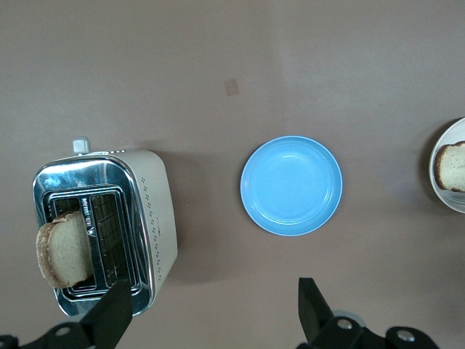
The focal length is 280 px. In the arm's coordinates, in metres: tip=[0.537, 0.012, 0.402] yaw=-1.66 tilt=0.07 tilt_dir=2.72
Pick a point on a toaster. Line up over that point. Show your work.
Toaster: at (118, 188)
Going straight down, the gripper lands at: (234, 176)
Offset right in the picture ~ -0.156 m
Offset up in the picture ~ 0.014 m (as if seen from straight overhead; perspective puts the point's pixel below the landing spot)
Picture right, in the arm's axes = (cos(yaw), sin(yaw)) = (cos(-1.66), sin(-1.66)) = (-0.089, -0.996)
Picture up, in the arm's axes = (-sin(yaw), cos(yaw)) = (0.996, -0.089)
Move = offset right * picture right + offset up * picture up = -0.156 * (-0.089, -0.996) + 0.014 * (0.996, -0.089) = (0.028, 0.154) m
New position = tip + move = (0.537, 0.012) + (0.028, 0.154) = (0.565, 0.166) m
Distance to move = sqrt(0.028**2 + 0.154**2) = 0.157 m
Lined up before the move (within 0.02 m)? 0.157 >= 0.02, so no
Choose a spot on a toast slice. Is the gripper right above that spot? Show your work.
Toast slice: at (62, 243)
Going straight down, the gripper lands at: (234, 176)
Offset right in the picture ~ -0.229 m
Offset up in the picture ~ -0.055 m
Picture right, in the arm's axes = (cos(yaw), sin(yaw)) = (cos(-1.66), sin(-1.66)) = (-0.089, -0.996)
Picture up, in the arm's axes = (-sin(yaw), cos(yaw)) = (0.996, -0.089)
Move = offset right * picture right + offset up * picture up = -0.229 * (-0.089, -0.996) + (-0.055) * (0.996, -0.089) = (-0.034, 0.233) m
New position = tip + move = (0.537, 0.012) + (-0.034, 0.233) = (0.503, 0.245) m
Distance to move = sqrt((-0.034)**2 + 0.233**2) = 0.235 m
Lined up (within 0.02 m)? 0.235 >= 0.02, so no
